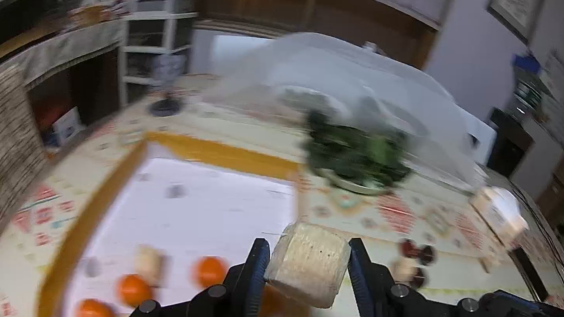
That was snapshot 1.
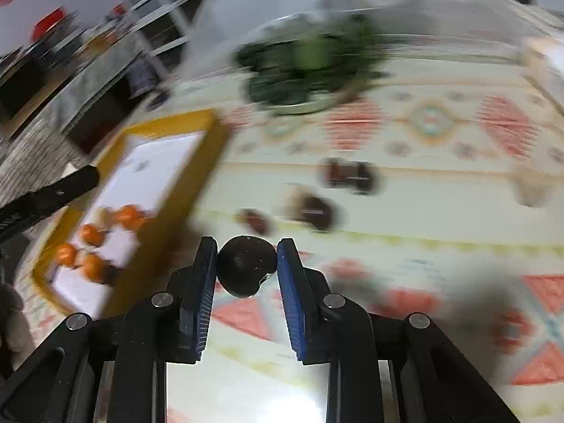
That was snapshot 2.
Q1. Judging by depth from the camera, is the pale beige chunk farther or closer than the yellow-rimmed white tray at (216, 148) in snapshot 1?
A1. closer

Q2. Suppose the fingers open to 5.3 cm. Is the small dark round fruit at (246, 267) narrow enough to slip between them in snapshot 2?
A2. yes

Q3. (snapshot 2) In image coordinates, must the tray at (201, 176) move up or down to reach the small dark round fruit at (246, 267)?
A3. down

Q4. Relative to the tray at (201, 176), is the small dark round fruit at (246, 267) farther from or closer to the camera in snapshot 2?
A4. closer

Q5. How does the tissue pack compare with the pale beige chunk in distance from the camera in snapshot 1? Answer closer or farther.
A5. farther

